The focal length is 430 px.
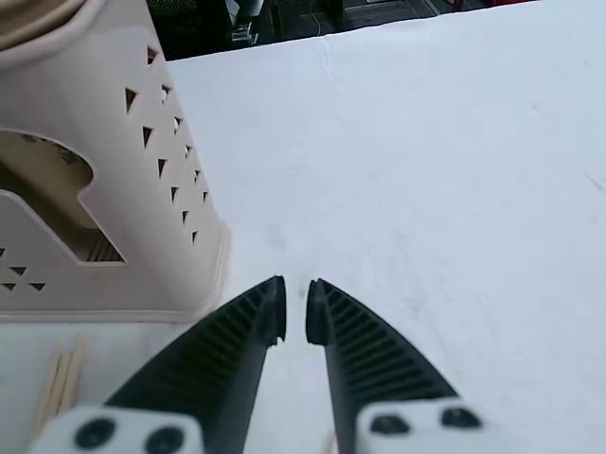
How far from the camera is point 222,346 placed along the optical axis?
104 millimetres

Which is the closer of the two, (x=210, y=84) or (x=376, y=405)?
(x=376, y=405)

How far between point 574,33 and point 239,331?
42.9 cm

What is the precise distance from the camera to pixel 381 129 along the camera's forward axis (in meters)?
0.324

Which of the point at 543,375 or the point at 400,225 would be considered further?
the point at 400,225

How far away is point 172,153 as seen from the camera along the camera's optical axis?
0.181 metres

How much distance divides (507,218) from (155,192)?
0.207 m

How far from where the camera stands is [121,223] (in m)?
0.166

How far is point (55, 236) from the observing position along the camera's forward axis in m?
0.173

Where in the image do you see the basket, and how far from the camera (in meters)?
[105,199], 0.154 meters

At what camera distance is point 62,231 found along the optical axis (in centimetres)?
17.4

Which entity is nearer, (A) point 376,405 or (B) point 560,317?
(A) point 376,405

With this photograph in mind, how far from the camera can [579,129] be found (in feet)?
1.016

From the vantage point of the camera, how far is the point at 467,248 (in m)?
0.253

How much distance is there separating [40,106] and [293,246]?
162 millimetres

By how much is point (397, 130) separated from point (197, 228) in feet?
0.583

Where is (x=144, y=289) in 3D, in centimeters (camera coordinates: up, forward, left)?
(-3.1, 21.1, 8.2)

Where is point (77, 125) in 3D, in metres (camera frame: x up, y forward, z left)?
(0.031, 0.128, 0.070)
